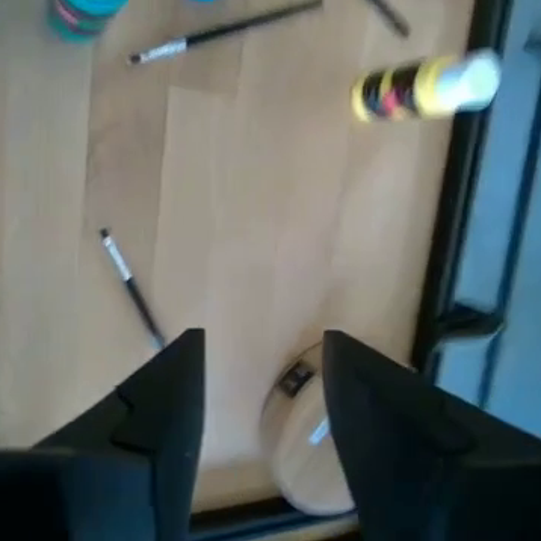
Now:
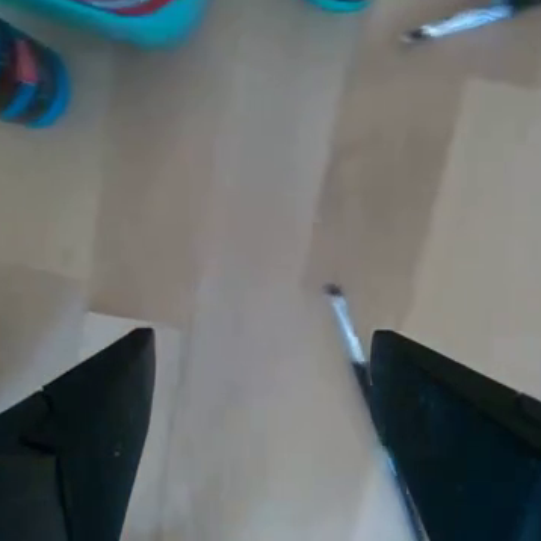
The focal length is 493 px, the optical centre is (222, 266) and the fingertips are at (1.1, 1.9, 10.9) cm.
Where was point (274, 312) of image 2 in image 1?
[63, 254]
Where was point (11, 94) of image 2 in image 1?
out of view
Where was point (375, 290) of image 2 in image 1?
[133, 229]
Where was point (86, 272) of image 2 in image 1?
out of view
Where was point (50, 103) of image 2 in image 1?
out of view
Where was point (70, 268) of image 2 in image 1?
out of view
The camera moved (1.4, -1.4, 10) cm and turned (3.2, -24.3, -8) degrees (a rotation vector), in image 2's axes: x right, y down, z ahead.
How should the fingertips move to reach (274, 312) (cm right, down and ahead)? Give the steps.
Match in image 1: (63, 254)
Lens distortion: small
With the camera's turn undone = (63, 254) rotated by (-3.2, 24.3, 8) degrees = (278, 275)
Disparity in y = 275 - 312 = -37 px
Pixels from centre = 275 - 266 = 9 px
Depth = (focal length · move down - pixels from centre · move ahead) / disparity = (493 · (-1.4) - 9 · 10) / (-37) = (-690.2 - 90) / (-37) = -780.2 / (-37) = 21.1 cm
Right of the camera = (x - centre x) · depth / focal length = (274 - 222) · 21.1 / 493 = 2.2 cm
Down from the camera = (y - centre y) · depth / focal length = (312 - 266) · 21.1 / 493 = 2.0 cm
Offset = (right, down, depth) - fingertips = (2.2, 2.0, 21.1) - (1.1, 1.9, 10.9) = (1.1, 0.1, 10.2) cm
If I closed now, would that point be between the fingertips? no
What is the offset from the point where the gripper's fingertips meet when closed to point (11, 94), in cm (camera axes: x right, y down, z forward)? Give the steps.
Match in image 1: out of view, so can't triangulate
Depth by eye ≈ 16.0 cm
Right of the camera = (x - centre x) · depth / focal length = (11 - 222) · 16.0 / 493 = -6.8 cm
Down from the camera = (y - centre y) · depth / focal length = (94 - 266) · 16.0 / 493 = -5.6 cm
Offset = (right, down, depth) - fingertips = (-6.8, -5.6, 16.0) - (1.1, 1.9, 10.9) = (-7.9, -7.5, 5.1) cm
If I closed now, would that point be between the fingertips? no
